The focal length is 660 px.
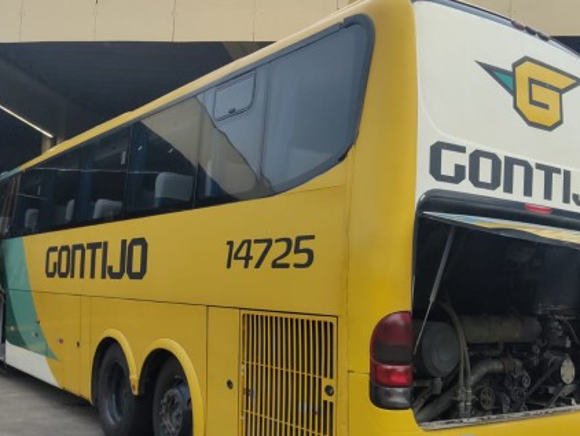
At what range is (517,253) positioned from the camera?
15.4 ft

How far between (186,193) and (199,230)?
458mm

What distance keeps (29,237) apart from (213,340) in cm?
562

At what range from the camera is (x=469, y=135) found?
4.09 metres

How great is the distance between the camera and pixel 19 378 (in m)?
11.4

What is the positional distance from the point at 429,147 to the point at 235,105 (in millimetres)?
1947

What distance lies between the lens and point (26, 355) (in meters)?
9.62

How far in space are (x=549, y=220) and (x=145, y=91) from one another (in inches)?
591

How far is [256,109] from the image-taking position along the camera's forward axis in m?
5.04

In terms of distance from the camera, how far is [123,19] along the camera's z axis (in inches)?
506

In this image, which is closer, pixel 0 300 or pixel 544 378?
pixel 544 378

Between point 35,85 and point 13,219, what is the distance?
7.68 m

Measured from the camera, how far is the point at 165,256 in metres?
6.00

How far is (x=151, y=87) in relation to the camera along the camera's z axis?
1746cm

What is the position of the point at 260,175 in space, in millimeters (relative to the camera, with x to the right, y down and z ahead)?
(-208, -302, 4814)

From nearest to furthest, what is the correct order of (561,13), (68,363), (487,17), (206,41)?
(487,17)
(68,363)
(561,13)
(206,41)

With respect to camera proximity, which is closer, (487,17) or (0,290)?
(487,17)

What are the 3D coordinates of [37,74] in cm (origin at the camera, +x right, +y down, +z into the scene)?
(-598, -338, 1658)

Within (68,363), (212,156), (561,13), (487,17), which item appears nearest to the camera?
(487,17)

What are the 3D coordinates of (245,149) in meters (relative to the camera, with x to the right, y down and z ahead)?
(-0.33, -0.51, 5.06)

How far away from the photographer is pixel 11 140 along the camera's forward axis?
953 inches

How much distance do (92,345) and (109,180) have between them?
182 centimetres

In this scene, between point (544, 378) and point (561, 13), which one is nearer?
point (544, 378)
